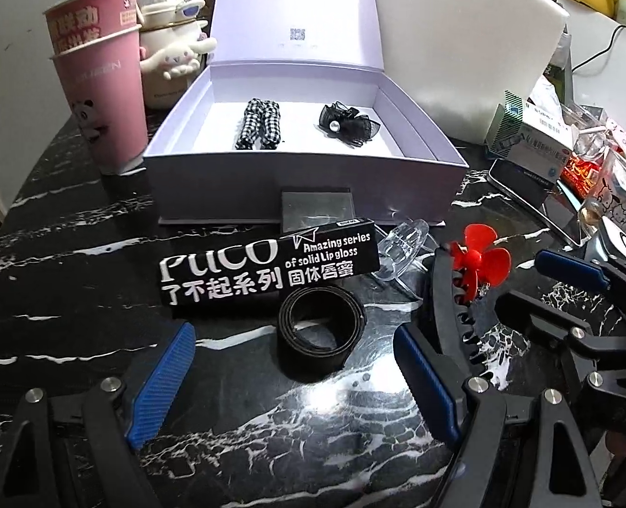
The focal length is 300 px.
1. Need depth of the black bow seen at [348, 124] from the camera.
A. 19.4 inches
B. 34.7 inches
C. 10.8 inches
C.
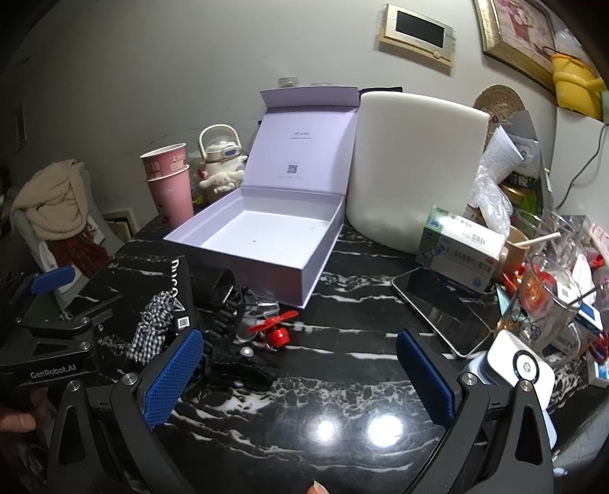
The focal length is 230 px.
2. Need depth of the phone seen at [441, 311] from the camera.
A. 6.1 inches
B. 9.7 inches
B.
